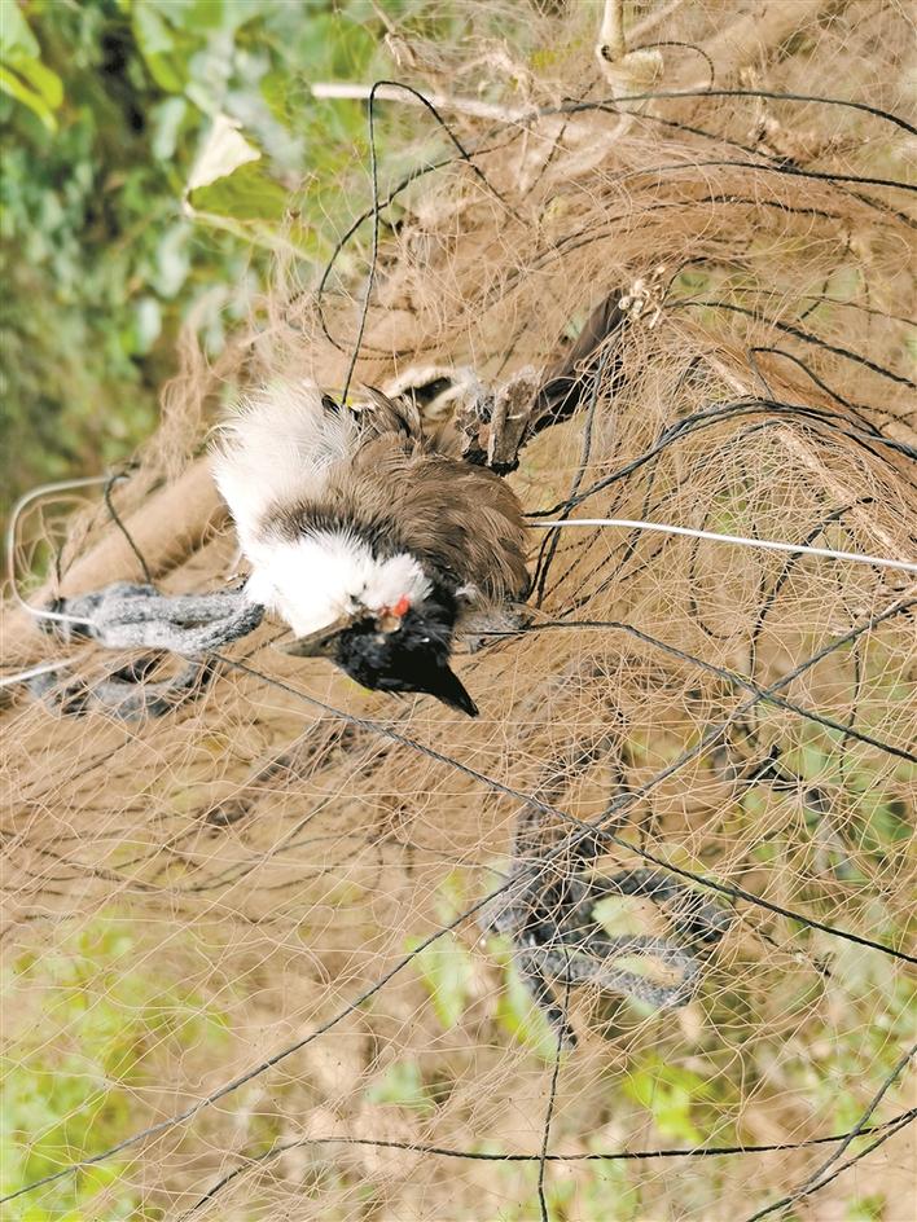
How far would I have to move to get from the bird seen at (367, 532) to the spot at pixel (744, 202) in a straight line? Measure in m. Leave out the unit.

0.154

Distance of the bird from the lens? Measure in m. Leave out the unit.

0.390

Determine whether the spot at pixel (27, 950) is positioned at a distance of less than 0.2 meters from the camera.

No.

how far between the spot at pixel (27, 950) and the spot at pixel (636, 506)
Measure in m. Leave out the unit.

0.219

Along the viewing direction, how far away is the spot at pixel (579, 941)? Measure in m. Leave out the unit.

0.412

How far does the camera sit from the spot at pixel (636, 506)? Measure in m. Leave out the unit.

0.425

Give me the depth of the spot at pixel (744, 202). Measure in m. Leave out the unit.

0.437

